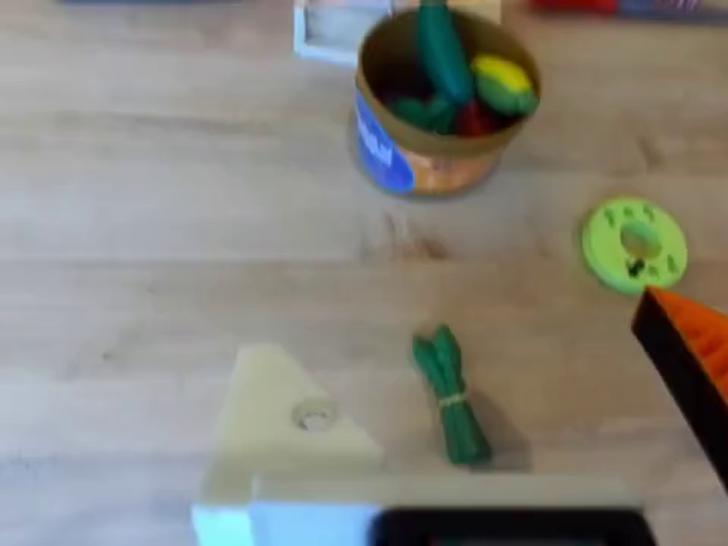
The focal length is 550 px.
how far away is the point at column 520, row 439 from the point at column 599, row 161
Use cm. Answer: 27.5 cm
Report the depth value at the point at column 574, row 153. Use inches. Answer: 20.1 in
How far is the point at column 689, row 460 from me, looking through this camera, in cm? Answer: 40.6 cm
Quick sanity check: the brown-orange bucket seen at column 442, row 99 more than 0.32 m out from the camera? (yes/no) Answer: Yes
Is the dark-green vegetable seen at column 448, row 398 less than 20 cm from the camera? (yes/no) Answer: No
